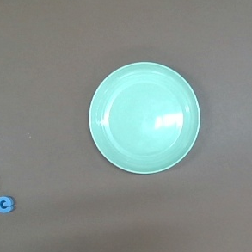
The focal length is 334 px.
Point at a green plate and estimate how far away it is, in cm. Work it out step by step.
Location: (143, 116)
Endpoints: (144, 62), (144, 174)
Size in the image = 174 - 62 = 112 px
Real size ≈ 20.0 cm
Depth = focal length * real size / size in the image = 334 * 20.0 / 112 = 59.6 cm
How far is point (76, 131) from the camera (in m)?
0.619
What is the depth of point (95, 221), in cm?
62.3
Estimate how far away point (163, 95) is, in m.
0.609
